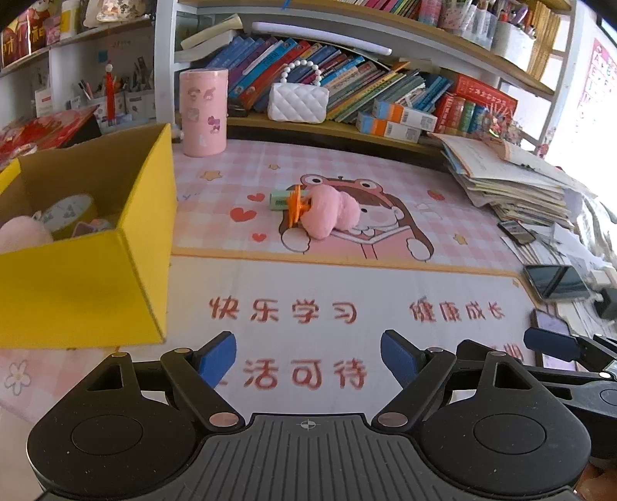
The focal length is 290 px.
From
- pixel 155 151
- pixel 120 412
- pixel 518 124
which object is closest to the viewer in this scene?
pixel 120 412

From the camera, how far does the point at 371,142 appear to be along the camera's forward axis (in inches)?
23.60

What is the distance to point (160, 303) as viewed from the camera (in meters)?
0.216

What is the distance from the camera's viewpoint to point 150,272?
0.645 ft

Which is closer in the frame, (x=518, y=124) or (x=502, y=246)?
(x=502, y=246)

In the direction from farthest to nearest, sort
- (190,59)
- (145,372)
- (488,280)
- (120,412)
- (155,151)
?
(190,59)
(488,280)
(155,151)
(145,372)
(120,412)

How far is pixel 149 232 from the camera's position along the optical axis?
0.199 meters

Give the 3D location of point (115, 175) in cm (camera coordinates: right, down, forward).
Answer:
(-24.4, -11.3, 28.9)

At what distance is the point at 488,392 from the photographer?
6.3 cm

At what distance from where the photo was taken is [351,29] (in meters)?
0.517

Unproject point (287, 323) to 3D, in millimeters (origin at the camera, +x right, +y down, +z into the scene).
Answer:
(-20, 51, 254)

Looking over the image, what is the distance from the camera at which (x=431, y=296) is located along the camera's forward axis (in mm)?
303

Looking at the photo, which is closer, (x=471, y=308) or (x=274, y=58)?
(x=471, y=308)

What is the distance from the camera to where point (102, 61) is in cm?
58.0

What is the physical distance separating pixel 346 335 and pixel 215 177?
327 mm

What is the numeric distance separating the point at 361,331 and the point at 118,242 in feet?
0.691

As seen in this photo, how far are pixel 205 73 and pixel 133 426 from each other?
0.507 metres

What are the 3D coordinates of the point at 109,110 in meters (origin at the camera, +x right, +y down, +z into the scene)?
(-0.468, -0.364, 0.477)

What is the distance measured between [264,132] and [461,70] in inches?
25.02

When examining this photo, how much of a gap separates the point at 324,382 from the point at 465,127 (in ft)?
2.639

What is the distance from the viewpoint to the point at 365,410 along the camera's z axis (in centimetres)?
20.2

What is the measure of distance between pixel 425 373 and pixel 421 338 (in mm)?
198

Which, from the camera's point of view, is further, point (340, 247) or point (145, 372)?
point (340, 247)
